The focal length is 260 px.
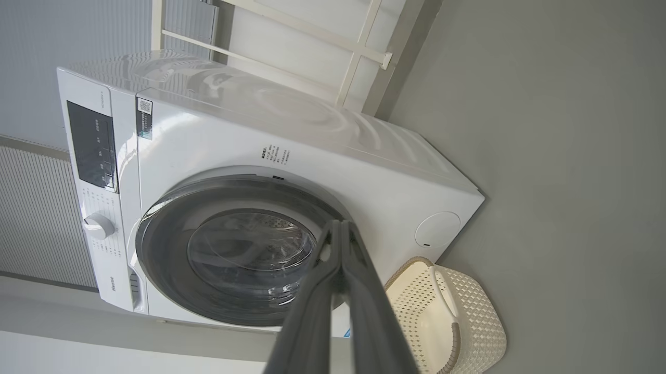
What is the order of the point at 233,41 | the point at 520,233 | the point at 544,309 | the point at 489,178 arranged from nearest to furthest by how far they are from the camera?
the point at 544,309 → the point at 520,233 → the point at 489,178 → the point at 233,41

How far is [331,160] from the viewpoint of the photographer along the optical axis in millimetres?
453

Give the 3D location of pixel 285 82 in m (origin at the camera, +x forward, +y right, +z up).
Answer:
(1.143, -0.209, 0.471)

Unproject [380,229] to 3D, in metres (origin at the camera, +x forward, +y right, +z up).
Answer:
(0.553, 0.104, -0.095)

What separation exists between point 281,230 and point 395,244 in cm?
25.9

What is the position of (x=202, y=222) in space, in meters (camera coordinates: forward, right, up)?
(0.486, -0.250, -0.070)

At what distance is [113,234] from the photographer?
49.9cm

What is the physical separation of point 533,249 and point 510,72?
0.405 m

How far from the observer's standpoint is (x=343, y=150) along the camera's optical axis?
465mm

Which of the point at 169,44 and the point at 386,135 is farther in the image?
the point at 169,44

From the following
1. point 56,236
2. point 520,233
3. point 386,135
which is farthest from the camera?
point 56,236

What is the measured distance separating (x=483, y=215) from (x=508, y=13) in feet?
1.716

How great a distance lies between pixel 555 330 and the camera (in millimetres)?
365

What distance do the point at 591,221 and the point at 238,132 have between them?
1.821 ft

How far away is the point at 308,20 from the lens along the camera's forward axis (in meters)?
1.050

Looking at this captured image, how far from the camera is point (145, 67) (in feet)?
1.526

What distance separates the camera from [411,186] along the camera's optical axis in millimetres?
499

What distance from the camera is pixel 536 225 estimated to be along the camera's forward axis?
1.436ft

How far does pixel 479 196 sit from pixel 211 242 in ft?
1.899

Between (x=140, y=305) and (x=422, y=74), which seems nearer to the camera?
(x=140, y=305)

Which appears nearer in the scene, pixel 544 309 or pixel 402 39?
pixel 544 309

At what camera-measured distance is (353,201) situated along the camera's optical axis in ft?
1.659

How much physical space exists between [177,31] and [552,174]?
1.301 meters
